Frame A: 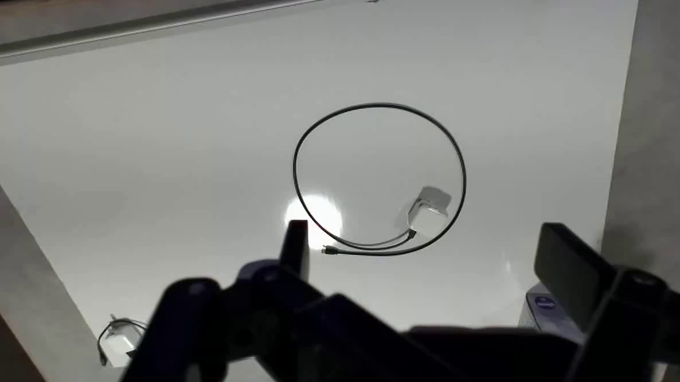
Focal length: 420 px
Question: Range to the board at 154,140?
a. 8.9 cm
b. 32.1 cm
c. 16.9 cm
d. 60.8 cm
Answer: d.

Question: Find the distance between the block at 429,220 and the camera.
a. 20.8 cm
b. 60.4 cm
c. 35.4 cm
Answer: b.

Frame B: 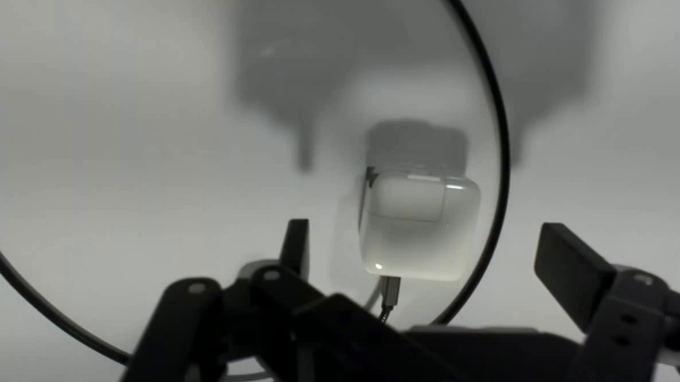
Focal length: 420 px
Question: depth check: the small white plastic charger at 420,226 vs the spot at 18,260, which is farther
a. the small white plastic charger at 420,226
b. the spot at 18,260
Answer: b.

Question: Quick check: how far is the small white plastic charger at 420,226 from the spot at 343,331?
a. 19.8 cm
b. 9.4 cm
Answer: b.

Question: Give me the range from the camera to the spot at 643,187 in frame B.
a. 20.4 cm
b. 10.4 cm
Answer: a.

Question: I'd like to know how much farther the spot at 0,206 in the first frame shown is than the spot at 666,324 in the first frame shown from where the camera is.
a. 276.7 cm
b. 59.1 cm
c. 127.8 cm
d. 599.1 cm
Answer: b.

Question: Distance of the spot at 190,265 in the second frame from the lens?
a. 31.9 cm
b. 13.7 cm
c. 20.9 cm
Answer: c.

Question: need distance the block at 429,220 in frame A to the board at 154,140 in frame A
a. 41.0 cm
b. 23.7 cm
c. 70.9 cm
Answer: a.

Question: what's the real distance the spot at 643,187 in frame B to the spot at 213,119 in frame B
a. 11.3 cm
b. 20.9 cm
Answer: b.

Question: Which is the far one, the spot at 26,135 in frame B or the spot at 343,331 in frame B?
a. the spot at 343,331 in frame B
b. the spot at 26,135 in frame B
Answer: b.

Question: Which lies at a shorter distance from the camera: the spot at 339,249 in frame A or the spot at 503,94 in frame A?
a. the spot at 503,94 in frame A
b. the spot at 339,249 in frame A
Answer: a.

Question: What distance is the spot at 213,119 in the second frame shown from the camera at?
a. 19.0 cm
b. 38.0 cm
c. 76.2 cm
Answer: a.

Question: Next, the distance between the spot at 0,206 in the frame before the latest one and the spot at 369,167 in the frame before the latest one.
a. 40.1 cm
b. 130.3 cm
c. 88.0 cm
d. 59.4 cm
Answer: d.

